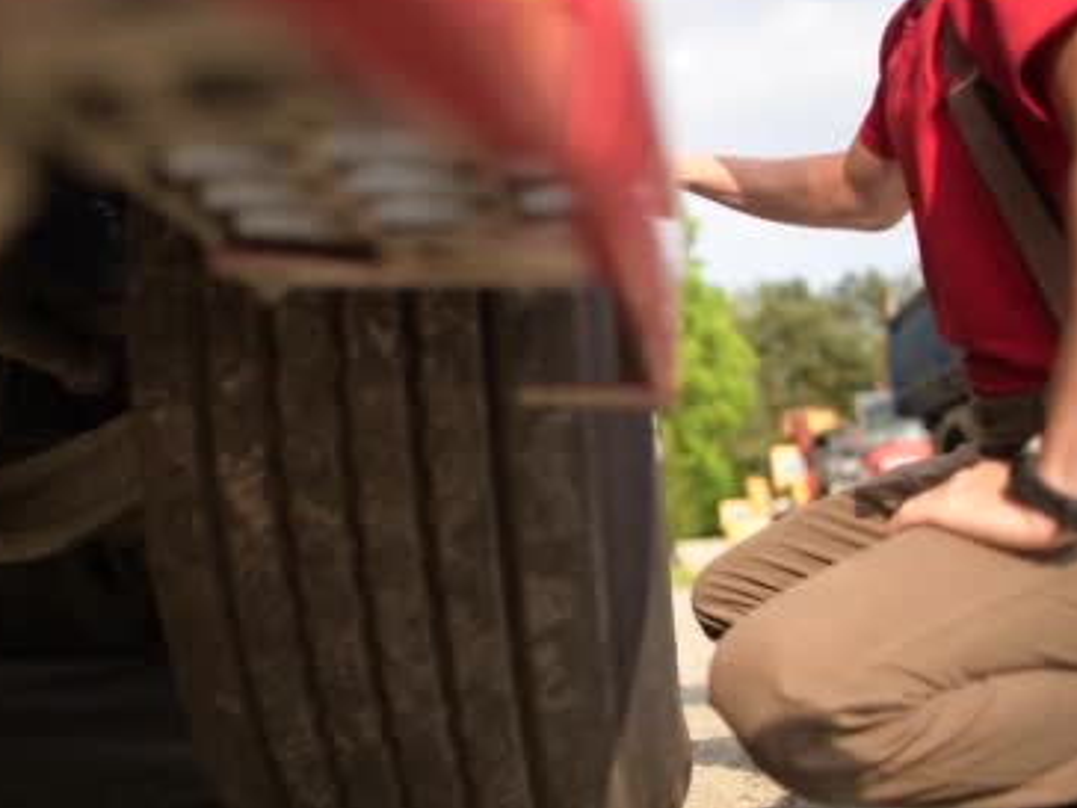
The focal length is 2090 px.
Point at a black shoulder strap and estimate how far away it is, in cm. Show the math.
Location: (1007, 176)
Edge pixels: (942, 28), (1063, 324)
Apparent size = √((1063 − 942)² + (324 − 28)²) = 320 px
True size ≈ 35.0 cm
Distance = focal length × true size ÷ apparent size = 2090 × 35.0 ÷ 320 = 228.6 cm
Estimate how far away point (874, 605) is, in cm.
222.2
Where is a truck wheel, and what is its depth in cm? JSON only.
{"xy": [39, 608], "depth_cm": 440.0}
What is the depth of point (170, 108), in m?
1.338
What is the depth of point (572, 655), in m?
2.124
